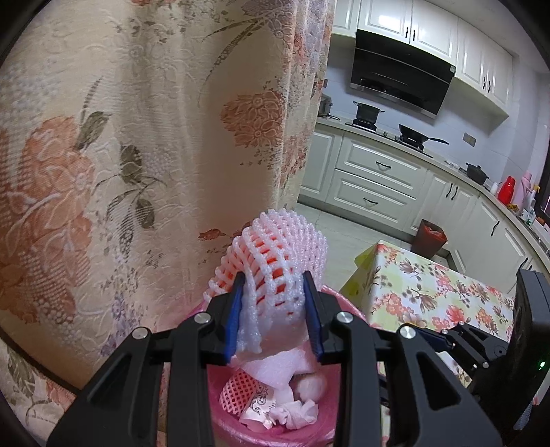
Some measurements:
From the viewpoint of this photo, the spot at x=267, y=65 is 6.6 inches away.
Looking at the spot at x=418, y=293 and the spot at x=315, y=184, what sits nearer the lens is the spot at x=418, y=293.
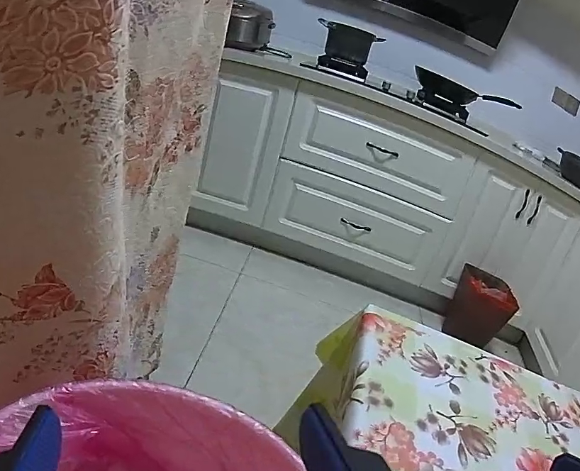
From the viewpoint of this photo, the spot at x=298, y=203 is 69.5 inches away.
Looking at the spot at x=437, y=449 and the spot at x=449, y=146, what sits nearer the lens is the spot at x=437, y=449.
